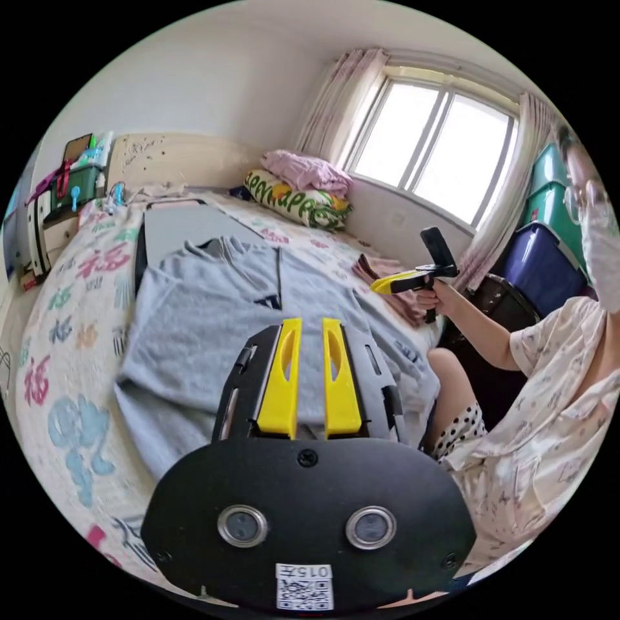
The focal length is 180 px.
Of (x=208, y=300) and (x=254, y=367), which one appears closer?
(x=254, y=367)

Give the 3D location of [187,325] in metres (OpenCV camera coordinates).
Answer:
(-0.252, 0.020, 0.318)

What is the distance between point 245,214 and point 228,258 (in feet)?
2.986

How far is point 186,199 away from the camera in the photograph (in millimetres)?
1169

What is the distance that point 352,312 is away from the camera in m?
0.536

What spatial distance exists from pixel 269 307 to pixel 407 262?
163.3 centimetres

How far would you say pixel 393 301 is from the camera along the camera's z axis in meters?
0.799

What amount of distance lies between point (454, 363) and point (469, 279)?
993 mm

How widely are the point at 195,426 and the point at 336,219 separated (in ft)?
6.353

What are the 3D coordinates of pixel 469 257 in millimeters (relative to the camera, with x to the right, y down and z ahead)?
(1213, -452, 1039)

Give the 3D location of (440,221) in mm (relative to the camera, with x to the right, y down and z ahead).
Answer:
(1158, -849, 1264)

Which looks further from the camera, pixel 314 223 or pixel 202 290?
pixel 314 223

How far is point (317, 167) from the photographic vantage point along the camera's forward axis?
4.327ft

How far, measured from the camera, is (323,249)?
3.603 ft

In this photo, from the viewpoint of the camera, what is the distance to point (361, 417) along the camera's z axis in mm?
64

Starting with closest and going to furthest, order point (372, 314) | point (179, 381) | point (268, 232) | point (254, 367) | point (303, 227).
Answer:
1. point (254, 367)
2. point (179, 381)
3. point (372, 314)
4. point (268, 232)
5. point (303, 227)

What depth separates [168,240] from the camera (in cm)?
55.0

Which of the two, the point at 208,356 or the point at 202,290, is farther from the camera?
the point at 202,290

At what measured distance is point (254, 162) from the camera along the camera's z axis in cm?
182.6

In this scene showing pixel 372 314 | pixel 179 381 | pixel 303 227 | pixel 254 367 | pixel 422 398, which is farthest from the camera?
pixel 303 227

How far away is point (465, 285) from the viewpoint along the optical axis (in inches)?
43.42

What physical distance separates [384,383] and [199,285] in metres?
0.484

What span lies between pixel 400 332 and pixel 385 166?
84.12 inches
